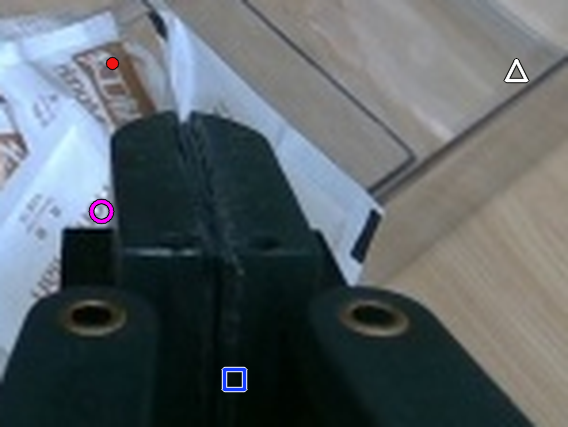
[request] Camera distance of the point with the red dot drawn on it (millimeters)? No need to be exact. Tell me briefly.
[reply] Its depth is about 256 millimetres.
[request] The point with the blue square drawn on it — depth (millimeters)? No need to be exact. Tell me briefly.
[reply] I'd say 84 millimetres.
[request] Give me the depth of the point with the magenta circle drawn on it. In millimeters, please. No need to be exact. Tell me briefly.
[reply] About 227 millimetres from the camera.
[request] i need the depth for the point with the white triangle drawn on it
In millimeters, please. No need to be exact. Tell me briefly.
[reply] 355 millimetres or so.
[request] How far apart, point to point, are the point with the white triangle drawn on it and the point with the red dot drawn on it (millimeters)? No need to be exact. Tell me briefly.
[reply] Estimated: 176 millimetres.
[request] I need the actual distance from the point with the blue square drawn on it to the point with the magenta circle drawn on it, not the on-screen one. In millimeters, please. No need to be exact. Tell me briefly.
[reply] It comes to 151 millimetres.
